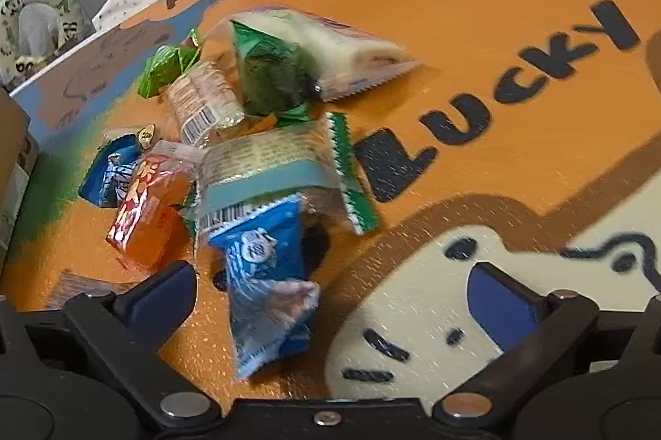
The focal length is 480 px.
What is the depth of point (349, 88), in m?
0.230
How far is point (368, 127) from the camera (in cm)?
23.0
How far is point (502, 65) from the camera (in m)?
0.226
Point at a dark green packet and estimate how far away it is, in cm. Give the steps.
Position in the image: (276, 77)
Edge pixels: (269, 35), (281, 113)
Span in pixels = √((281 - 269)² + (113 - 35)²) = 79 px
Actual span ≈ 4.0 cm
Depth = focal length · actual span / span in pixels = 480 · 4.0 / 79 = 24.3 cm
